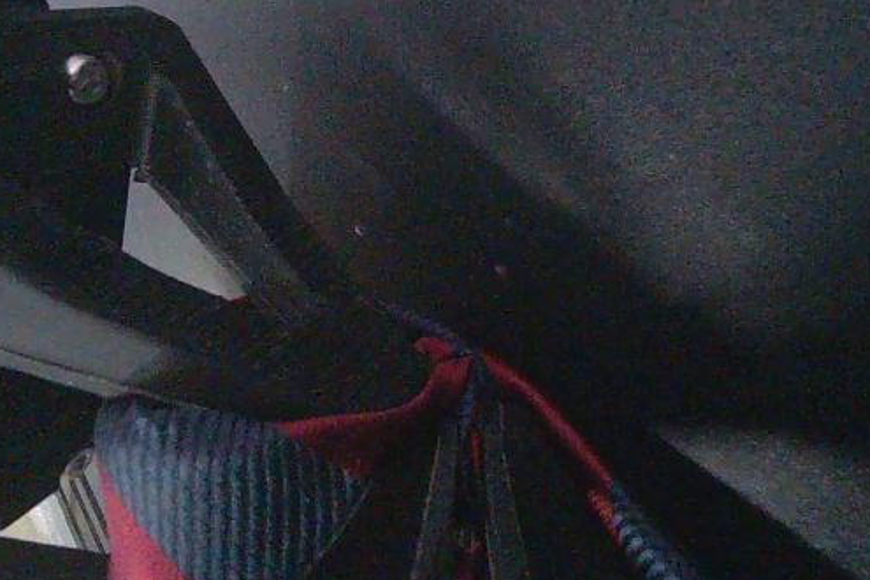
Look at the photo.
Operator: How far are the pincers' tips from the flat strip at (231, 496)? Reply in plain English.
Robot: The gap is 0.034 m.
